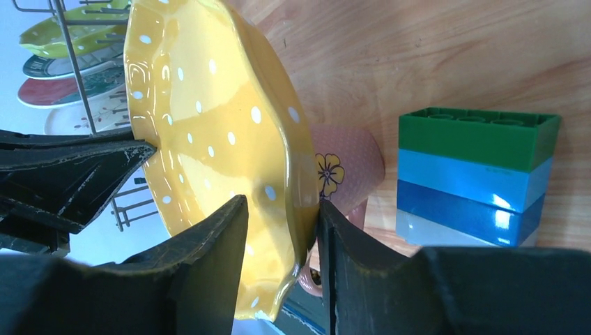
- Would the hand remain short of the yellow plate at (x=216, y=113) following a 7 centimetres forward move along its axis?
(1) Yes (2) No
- (2)
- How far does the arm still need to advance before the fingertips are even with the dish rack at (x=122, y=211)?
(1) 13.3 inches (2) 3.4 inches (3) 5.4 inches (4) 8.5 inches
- (3)
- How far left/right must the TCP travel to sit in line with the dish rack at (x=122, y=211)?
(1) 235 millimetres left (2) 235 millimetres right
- (1)
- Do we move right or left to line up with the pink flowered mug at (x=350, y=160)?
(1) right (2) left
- (1)
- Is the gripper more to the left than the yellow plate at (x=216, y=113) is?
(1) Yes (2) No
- (2)
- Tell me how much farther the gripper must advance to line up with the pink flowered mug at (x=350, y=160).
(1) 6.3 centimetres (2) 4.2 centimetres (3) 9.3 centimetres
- (2)
